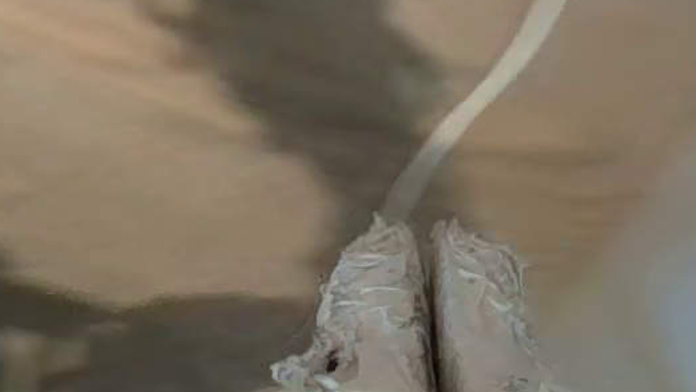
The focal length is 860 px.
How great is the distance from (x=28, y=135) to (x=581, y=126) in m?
0.422

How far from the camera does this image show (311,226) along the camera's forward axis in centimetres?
69.3

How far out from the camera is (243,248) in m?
0.690

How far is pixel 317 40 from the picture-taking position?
2.042 ft

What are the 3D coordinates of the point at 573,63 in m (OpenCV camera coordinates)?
(0.171, -0.099, 0.671)

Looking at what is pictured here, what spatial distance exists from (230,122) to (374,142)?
112 mm

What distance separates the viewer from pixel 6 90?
0.596 metres

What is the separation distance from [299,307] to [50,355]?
21.3cm

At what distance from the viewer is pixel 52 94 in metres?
0.603

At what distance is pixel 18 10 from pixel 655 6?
453 mm

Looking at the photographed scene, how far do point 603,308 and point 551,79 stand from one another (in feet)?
0.688

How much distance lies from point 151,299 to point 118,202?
0.093 m

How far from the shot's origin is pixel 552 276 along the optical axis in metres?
0.771

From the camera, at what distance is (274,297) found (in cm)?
71.9

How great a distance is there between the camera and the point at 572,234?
0.753 metres

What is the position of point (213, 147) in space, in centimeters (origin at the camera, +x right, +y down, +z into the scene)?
(-10.1, -3.3, 64.5)

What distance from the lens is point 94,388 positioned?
731 millimetres

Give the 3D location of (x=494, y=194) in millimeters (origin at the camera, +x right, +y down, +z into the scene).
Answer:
(120, 1, 715)
